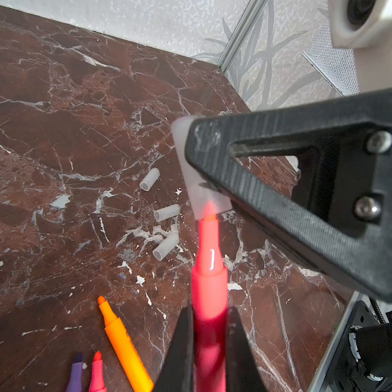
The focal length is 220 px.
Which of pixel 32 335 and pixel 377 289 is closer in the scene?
pixel 377 289

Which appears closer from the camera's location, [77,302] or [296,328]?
[77,302]

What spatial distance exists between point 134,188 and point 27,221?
12.4 centimetres

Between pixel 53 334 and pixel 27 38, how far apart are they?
0.420 meters

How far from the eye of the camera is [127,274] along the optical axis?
254mm

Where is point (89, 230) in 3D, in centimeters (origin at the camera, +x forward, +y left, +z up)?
(26.1, 12.1, -3.7)

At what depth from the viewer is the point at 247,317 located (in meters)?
0.296

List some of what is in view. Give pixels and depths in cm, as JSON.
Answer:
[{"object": "uncapped purple pen", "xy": [75, 375], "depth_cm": 18.5}, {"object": "slim pink-red plastic marker pen", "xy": [209, 272], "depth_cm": 8.3}, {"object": "uncapped pink pen", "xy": [98, 374], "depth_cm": 19.2}, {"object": "uncapped orange pen", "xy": [124, 343], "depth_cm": 20.9}]

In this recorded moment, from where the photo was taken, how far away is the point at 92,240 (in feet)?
0.844

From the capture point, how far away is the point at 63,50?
0.401 metres

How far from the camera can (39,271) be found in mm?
220

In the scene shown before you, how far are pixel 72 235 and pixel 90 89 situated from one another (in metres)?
0.252

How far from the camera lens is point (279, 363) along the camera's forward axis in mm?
282

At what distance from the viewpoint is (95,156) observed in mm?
317

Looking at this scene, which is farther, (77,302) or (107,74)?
(107,74)

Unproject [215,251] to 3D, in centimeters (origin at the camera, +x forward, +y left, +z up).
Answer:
(8.4, -0.8, -2.0)

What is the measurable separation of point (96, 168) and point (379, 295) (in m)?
0.315

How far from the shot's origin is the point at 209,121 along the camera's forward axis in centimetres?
7.6
